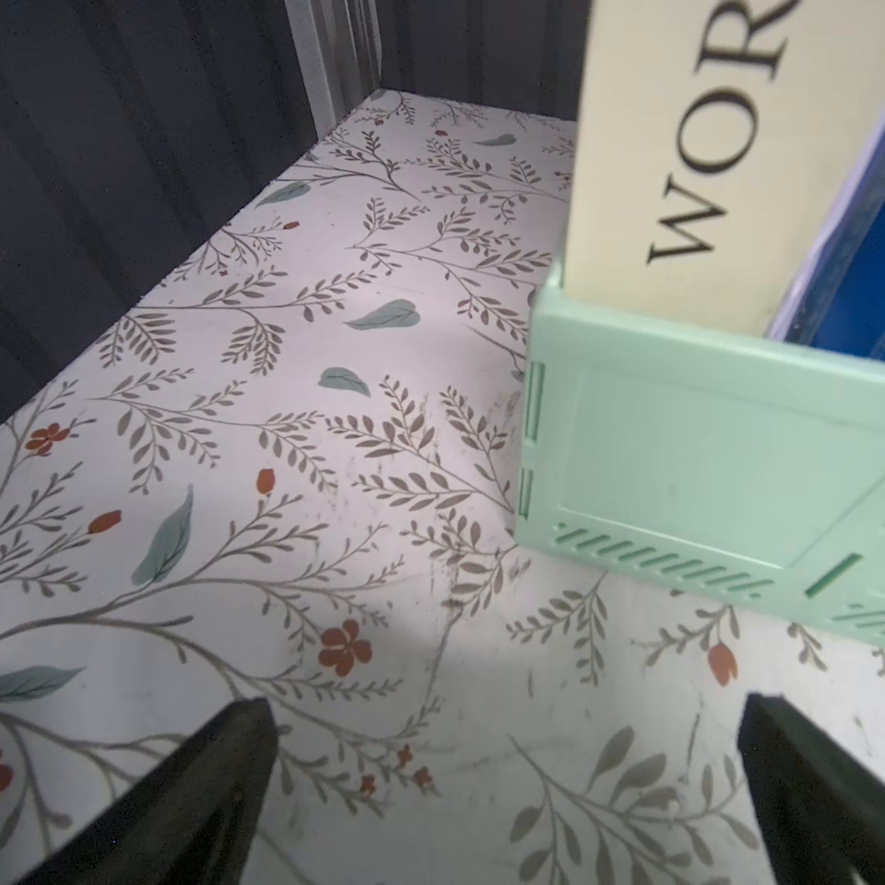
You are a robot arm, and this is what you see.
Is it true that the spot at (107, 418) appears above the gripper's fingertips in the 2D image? yes
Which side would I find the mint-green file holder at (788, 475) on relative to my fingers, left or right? right
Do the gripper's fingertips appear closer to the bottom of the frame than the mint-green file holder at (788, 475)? yes
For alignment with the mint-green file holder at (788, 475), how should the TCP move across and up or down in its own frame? 5.5 centimetres right / 4.0 centimetres up
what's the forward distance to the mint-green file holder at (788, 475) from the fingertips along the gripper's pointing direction 1.9 centimetres
